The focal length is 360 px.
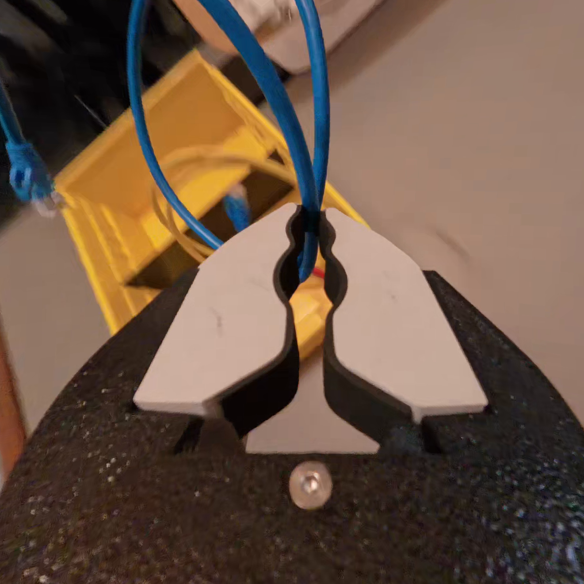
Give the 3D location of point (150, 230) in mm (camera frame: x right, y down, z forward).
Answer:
(-179, -85, 456)

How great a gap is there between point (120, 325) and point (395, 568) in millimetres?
314

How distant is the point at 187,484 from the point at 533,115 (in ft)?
1.28

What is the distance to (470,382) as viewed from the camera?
0.223 ft

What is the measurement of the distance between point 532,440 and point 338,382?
34 millimetres

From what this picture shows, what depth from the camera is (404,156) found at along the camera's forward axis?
0.34 meters

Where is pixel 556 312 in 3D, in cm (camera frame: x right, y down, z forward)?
(20.9, 1.3, 27.4)

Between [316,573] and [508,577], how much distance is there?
0.02 m

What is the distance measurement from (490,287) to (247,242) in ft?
0.87

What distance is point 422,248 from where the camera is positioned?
32.2 centimetres

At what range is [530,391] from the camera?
0.07 meters

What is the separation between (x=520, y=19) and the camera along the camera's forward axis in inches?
12.34

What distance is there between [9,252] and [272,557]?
2.194ft

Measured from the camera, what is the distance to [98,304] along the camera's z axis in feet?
1.53

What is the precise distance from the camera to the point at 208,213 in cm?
34.1

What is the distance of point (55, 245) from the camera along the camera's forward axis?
521mm

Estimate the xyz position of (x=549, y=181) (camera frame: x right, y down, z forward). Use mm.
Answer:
(225, -99, 286)

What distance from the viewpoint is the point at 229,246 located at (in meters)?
0.10
